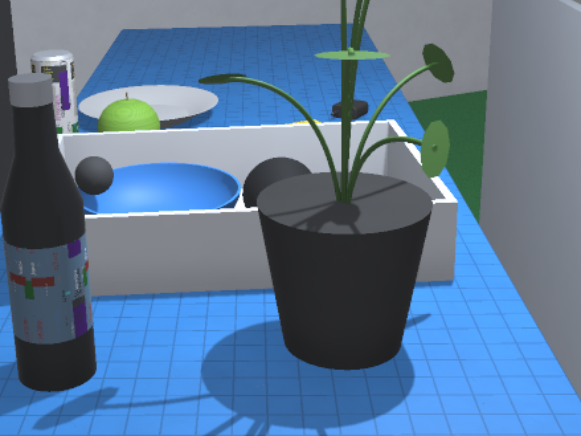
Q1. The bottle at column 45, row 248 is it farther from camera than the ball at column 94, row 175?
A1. No

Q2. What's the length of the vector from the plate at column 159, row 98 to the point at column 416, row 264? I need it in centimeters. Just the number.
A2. 81.0

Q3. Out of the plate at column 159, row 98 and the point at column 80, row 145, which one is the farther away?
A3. plate at column 159, row 98

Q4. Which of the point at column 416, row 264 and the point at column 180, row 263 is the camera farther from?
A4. point at column 180, row 263

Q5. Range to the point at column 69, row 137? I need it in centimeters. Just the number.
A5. 106.2

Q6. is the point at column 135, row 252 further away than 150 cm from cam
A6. No

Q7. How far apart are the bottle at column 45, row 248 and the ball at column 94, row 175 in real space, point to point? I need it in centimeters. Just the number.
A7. 29.4

